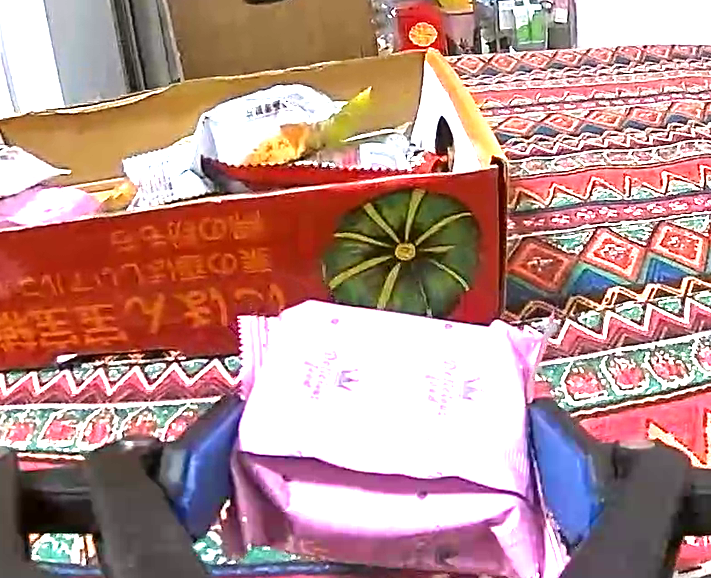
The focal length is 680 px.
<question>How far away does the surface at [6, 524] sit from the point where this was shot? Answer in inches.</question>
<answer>2.8</answer>
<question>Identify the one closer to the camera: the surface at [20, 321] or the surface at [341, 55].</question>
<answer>surface at [20, 321]</answer>
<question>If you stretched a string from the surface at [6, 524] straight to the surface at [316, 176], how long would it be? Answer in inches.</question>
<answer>7.0</answer>
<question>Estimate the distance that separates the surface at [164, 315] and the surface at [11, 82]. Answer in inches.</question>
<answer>114.3</answer>
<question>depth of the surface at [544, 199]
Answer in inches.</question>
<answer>14.5</answer>
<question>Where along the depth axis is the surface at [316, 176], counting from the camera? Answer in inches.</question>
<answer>9.2</answer>
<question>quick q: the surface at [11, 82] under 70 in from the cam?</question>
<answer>No</answer>
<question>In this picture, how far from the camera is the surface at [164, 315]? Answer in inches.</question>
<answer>10.2</answer>
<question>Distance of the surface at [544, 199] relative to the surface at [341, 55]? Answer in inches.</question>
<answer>36.9</answer>
